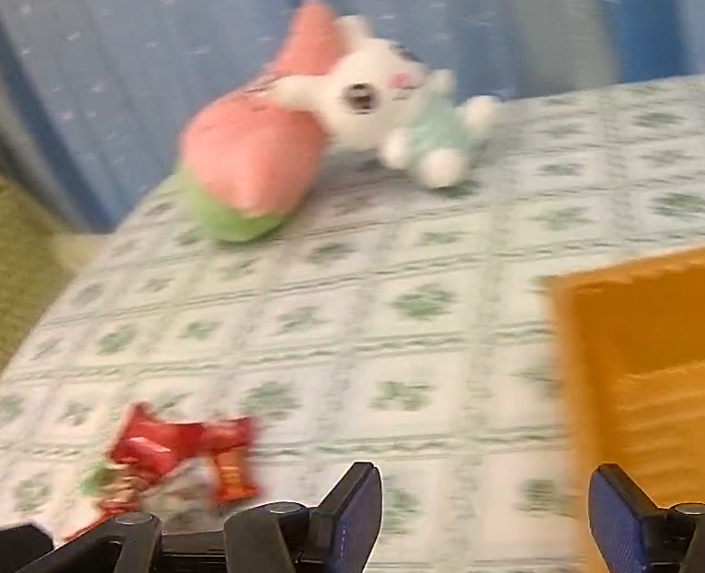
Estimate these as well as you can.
(1) Based on this photo, what's the distance between the point at x=186, y=177 and the point at x=496, y=463?
A) 14.8 cm B) 44.0 cm C) 25.5 cm
Solution: B
(2) Could you estimate how far the point at x=262, y=161 is from the camera?
A) 36.5 cm B) 60.1 cm
Solution: B
(3) Judging from the image, how far is the point at x=564, y=77 from the point at x=44, y=207?
A) 125.3 cm B) 16.4 cm C) 32.2 cm D) 63.6 cm
Solution: A
(4) Which one is more distant from the lens: the point at x=44, y=207 or the point at x=186, y=177?
A) the point at x=186, y=177 B) the point at x=44, y=207
Solution: B
(5) which one is more distant the point at x=19, y=289 or the point at x=321, y=91
A) the point at x=321, y=91 B) the point at x=19, y=289
Solution: B
